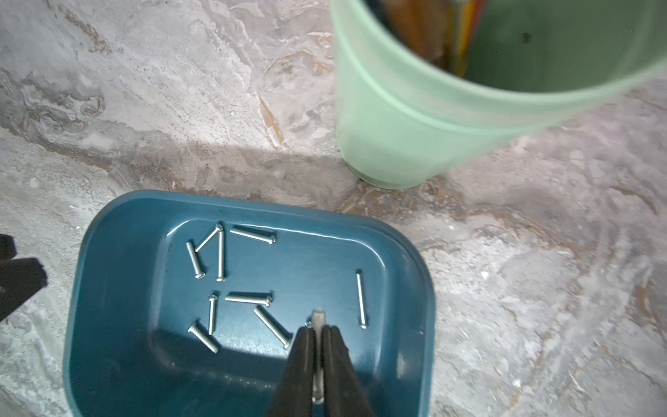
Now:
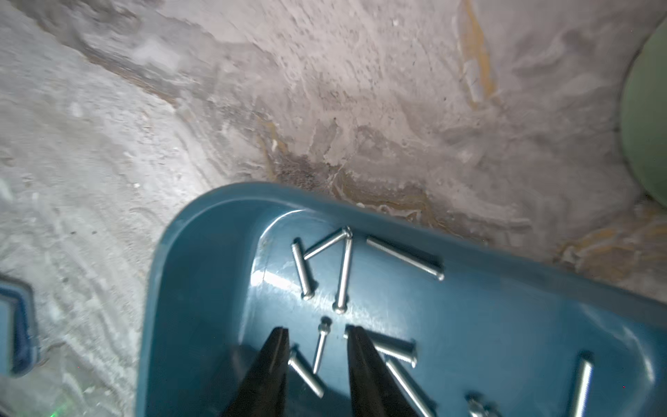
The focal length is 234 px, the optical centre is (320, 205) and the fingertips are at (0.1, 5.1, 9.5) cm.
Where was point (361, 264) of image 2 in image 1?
[232, 248]
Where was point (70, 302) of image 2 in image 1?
[9, 341]
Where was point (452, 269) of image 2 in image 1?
[281, 235]
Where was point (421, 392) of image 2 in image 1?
[278, 325]
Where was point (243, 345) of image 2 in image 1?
[158, 330]
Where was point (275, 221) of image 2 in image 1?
[174, 231]
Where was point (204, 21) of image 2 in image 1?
[127, 121]
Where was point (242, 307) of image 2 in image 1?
[155, 300]
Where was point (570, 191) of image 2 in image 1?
[329, 183]
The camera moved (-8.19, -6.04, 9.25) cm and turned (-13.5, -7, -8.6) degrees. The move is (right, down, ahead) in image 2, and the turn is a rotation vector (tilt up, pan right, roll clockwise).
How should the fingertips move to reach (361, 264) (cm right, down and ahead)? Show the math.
Same point in image 1: (232, 248)
Lens distortion: small
Without the rotation = (232, 248) rotated by (13.5, 7, 8.6) degrees = (263, 181)
Shift in x = 263 - 361 = -98 px
Pixels from centre = 263 - 320 = -57 px
Depth = (focal length * move right - pixels from centre * move ahead) / shift = (234 * (-8.19) - (-57) * 9.25) / (-98) = (-1916.46 - (-527.25)) / (-98) = -1389.21 / (-98) = 14.2 cm
Right of the camera ~ 2.5 cm
Down from the camera ~ 3.3 cm
From the fingertips = (right, down, depth) - fingertips = (2.5, 3.3, 14.2) - (0.1, 5.1, 9.5) = (2.4, -1.8, 4.7) cm
Would the fingertips close on that exact spot? no
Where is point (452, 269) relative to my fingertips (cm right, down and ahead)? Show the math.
Same point in image 1: (281, 235)
Lens distortion: small
Without the rotation = (281, 235) rotated by (13.5, 7, 8.6) degrees = (310, 176)
Shift in x = 310 - 452 = -142 px
Pixels from centre = 310 - 320 = -10 px
Depth = (focal length * move right - pixels from centre * move ahead) / shift = (234 * (-8.19) - (-10) * 9.25) / (-142) = (-1916.46 - (-92.5)) / (-142) = -1823.96 / (-142) = 12.8 cm
Right of the camera ~ 7.2 cm
Down from the camera ~ 3.3 cm
From the fingertips = (right, down, depth) - fingertips = (7.2, 3.3, 12.8) - (0.1, 5.1, 9.5) = (7.1, -1.8, 3.3) cm
Would the fingertips close on that exact spot? no
